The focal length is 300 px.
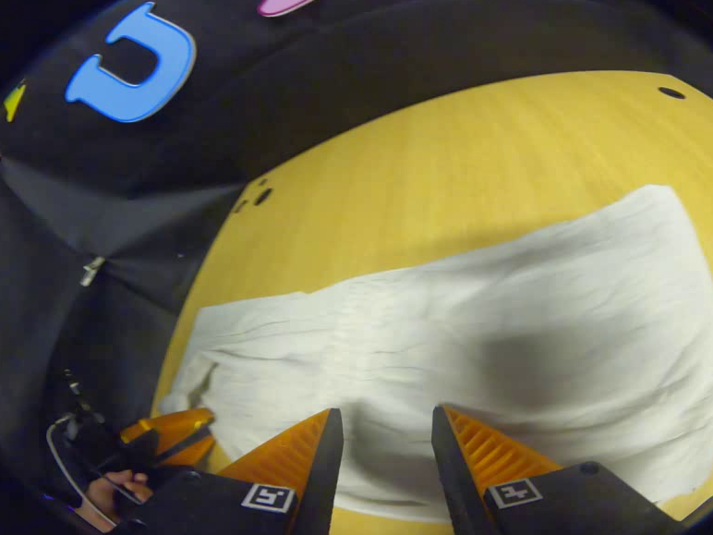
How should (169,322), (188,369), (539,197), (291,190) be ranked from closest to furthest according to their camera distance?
(539,197) < (188,369) < (291,190) < (169,322)

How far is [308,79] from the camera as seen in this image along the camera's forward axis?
406 mm

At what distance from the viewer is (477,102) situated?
369 millimetres

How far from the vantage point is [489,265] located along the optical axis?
191mm

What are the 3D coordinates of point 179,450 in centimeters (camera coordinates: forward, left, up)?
(20.3, 18.5, -20.2)

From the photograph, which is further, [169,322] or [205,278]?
[169,322]

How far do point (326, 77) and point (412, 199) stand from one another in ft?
1.055

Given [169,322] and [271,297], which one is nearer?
[271,297]

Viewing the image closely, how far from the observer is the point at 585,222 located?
0.164 metres

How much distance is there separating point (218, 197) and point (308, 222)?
0.380m

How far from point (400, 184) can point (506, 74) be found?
336 mm

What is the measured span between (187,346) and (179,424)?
196 mm

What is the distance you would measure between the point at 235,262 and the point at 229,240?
107mm

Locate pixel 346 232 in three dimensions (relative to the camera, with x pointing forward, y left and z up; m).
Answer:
(0.337, 0.011, 0.046)

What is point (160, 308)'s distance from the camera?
0.756 metres

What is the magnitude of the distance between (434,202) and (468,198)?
36mm

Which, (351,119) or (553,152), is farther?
(351,119)

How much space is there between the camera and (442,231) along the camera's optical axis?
0.255 metres

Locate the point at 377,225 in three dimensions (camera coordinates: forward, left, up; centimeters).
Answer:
(31.3, -2.2, 5.0)

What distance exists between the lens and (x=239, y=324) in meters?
0.331

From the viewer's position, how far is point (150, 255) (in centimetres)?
67.2

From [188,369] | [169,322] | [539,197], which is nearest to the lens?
[539,197]

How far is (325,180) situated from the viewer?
0.456m
